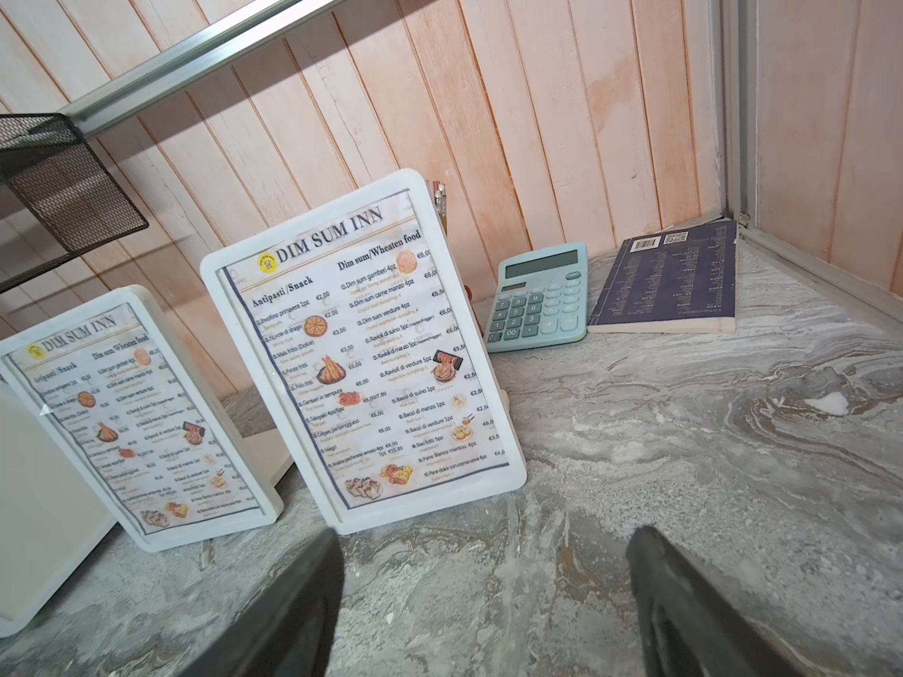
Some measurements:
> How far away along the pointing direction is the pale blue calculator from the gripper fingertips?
0.37 m.
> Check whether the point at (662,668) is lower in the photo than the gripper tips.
Yes.
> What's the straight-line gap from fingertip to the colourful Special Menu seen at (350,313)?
0.22 m.
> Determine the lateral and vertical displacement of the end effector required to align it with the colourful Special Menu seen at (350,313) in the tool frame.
0.10 m left; 0.02 m down.
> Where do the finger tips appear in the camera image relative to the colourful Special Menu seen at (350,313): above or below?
Below.
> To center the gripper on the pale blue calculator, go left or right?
Right.
